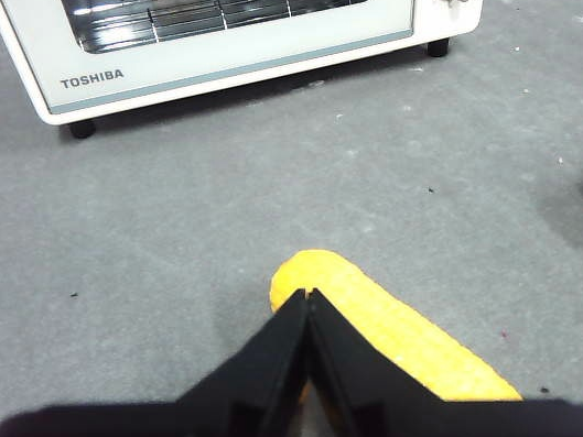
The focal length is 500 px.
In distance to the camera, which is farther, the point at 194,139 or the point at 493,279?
the point at 194,139

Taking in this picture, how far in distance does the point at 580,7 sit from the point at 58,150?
21.13 inches

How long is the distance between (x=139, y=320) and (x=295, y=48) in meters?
0.243

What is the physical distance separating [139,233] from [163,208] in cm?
2.5

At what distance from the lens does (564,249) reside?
0.271 metres

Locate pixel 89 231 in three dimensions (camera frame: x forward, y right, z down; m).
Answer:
(0.318, -0.126, 0.008)

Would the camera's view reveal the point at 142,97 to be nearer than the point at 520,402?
No

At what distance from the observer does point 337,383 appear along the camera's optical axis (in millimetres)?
84

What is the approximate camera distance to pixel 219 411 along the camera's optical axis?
5.7cm

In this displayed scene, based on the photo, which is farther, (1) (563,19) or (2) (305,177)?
(1) (563,19)

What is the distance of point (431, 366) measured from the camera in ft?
0.571

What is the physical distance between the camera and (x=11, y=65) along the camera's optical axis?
0.531m

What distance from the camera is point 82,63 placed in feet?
1.143

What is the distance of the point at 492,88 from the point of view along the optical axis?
1.345 ft

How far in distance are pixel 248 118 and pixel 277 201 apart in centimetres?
11.2

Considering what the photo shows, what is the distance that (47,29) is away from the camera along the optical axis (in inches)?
12.86

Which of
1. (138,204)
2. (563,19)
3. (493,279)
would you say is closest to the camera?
(493,279)

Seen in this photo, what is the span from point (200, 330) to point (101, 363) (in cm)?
4.7

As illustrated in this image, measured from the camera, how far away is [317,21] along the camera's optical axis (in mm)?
385

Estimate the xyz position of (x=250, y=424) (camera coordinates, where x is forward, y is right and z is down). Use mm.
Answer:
(67, -5, 27)

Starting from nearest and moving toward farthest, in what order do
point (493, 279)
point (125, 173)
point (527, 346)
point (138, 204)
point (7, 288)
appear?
point (527, 346) < point (493, 279) < point (7, 288) < point (138, 204) < point (125, 173)

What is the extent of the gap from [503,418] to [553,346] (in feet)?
0.667

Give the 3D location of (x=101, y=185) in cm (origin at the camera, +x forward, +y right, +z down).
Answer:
(35.4, -13.2, -2.3)
